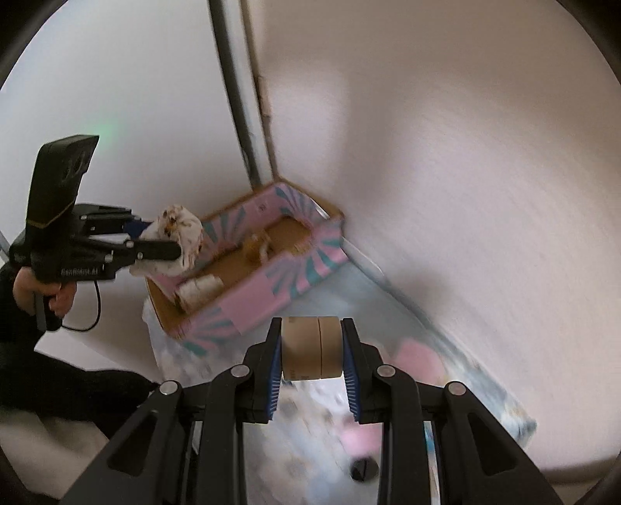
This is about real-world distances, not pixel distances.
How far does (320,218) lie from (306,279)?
0.386 feet

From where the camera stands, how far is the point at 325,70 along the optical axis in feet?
0.748

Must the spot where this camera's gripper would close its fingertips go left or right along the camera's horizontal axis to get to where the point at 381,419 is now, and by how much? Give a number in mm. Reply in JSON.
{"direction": "right", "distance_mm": 22}

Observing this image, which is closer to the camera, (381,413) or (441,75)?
(381,413)

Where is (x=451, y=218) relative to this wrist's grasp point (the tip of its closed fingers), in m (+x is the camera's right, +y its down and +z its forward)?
(0.139, -0.078, 0.076)

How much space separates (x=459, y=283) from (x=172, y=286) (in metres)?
0.436

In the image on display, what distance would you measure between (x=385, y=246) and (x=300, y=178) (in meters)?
0.198

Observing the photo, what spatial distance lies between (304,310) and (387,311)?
5.17 inches

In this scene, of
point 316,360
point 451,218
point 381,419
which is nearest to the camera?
point 381,419

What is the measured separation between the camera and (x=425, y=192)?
0.219 meters

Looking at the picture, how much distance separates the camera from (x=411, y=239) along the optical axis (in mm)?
271

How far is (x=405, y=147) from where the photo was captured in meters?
0.211

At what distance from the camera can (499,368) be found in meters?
0.211

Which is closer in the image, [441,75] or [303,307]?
[441,75]

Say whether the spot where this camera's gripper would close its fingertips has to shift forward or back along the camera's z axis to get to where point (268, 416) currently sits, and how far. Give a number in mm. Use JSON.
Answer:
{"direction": "back", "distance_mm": 68}

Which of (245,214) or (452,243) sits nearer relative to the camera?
(452,243)

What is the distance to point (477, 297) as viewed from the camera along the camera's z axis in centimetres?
21.6

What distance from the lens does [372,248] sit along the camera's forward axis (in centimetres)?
35.1

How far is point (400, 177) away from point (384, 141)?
0.044 metres

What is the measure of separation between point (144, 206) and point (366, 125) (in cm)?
42.7

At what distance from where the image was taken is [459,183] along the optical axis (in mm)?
178

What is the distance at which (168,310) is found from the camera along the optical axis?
32.5 cm

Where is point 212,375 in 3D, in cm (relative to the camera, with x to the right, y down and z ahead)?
(-14.9, 17.4, 31.3)

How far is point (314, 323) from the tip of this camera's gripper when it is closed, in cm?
2.4

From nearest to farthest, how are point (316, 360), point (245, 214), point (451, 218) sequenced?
point (316, 360), point (451, 218), point (245, 214)

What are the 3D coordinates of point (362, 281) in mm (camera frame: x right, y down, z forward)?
(88, 33, 396)

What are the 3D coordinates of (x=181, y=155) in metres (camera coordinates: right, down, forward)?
(-0.259, -0.212, 0.396)
